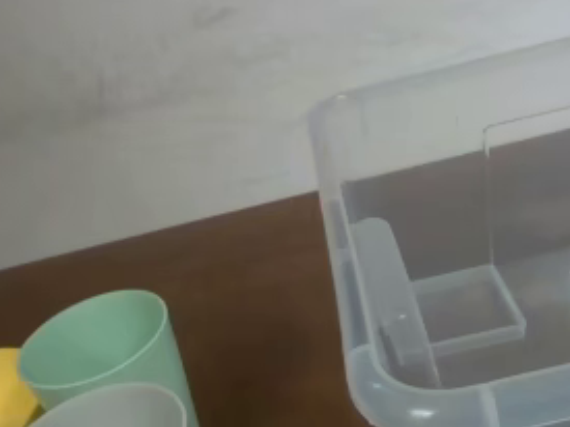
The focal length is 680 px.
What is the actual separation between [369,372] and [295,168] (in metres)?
0.442

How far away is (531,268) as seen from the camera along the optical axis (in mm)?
419

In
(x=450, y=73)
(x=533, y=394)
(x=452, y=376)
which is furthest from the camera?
(x=450, y=73)

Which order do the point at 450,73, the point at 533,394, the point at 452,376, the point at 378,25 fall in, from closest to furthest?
the point at 533,394 < the point at 452,376 < the point at 450,73 < the point at 378,25

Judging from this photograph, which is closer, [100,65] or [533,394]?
[533,394]

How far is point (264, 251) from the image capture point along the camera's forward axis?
1.793 feet

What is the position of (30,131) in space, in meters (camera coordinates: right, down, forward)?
(-0.218, -0.069, 0.602)

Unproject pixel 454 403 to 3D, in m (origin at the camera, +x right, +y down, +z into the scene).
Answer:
(0.044, 0.049, 0.167)

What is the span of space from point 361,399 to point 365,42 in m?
0.441

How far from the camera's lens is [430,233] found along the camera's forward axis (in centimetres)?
41.5

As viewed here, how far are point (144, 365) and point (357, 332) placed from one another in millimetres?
139

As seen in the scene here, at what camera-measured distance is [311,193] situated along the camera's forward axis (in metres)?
0.622

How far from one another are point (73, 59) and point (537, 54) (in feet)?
1.231

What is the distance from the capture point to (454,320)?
393 millimetres

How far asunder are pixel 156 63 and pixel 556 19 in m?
0.336

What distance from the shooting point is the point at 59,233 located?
0.640 meters

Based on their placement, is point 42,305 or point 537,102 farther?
point 42,305

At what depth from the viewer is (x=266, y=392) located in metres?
0.389

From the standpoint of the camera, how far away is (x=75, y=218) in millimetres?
634

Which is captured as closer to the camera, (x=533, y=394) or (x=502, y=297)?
(x=533, y=394)

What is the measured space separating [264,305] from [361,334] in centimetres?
28.1

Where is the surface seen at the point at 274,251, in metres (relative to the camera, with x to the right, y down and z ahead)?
(-0.007, 0.032, 0.542)

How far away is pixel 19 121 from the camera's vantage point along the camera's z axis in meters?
0.598
